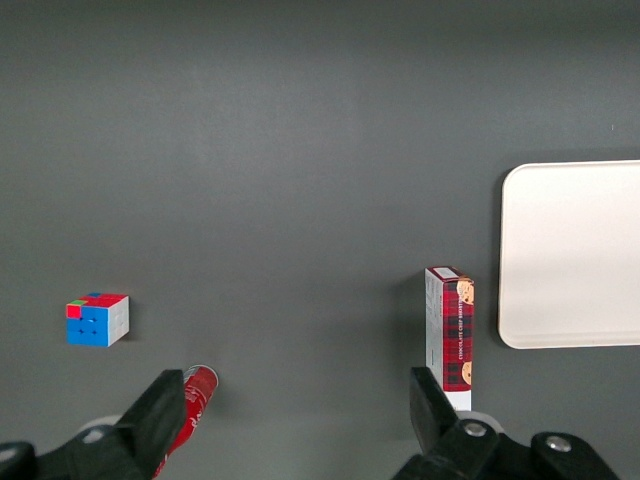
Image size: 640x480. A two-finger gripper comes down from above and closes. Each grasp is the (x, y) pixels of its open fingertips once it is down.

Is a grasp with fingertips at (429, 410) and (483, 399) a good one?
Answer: No

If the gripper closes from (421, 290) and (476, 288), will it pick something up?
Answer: No

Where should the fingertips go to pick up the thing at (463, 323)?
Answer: [[421, 344], [477, 335]]

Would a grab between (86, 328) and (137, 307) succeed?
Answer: No

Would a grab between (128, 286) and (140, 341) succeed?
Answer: No

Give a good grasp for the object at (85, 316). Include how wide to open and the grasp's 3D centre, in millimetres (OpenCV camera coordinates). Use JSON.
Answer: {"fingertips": [[105, 290], [119, 344]], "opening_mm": 83, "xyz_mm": [-306, 105, 560]}

